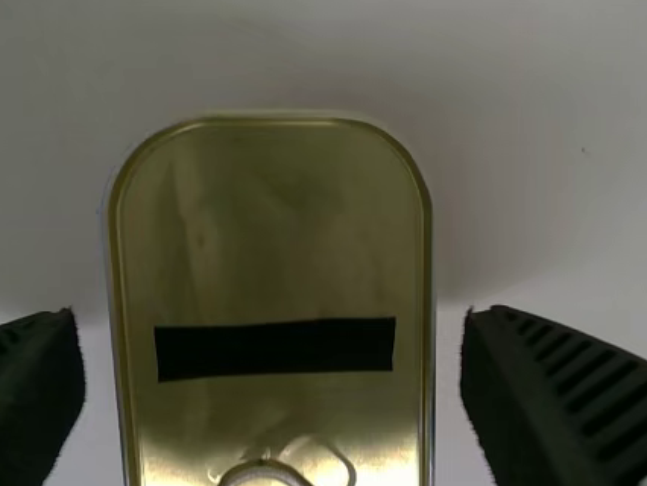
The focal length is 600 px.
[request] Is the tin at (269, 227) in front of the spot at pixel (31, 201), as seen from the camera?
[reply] Yes
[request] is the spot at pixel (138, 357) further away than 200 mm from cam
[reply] No
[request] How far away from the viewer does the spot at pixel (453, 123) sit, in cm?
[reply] 15.2
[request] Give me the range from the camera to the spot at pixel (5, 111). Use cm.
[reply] 14.3
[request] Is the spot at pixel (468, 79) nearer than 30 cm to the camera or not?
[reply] Yes
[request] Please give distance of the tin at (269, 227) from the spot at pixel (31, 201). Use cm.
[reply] 7.4
